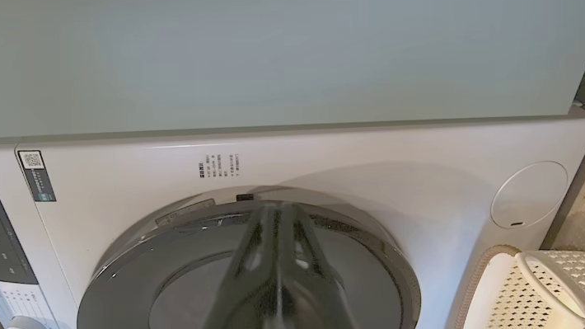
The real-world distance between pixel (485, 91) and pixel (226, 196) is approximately 32.0 centimetres.
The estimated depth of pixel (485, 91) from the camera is 45.4 centimetres.
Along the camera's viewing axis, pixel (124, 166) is 43.5 centimetres out.
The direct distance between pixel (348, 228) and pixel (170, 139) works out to 22.8 centimetres.
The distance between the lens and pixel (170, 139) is 42.9 centimetres.
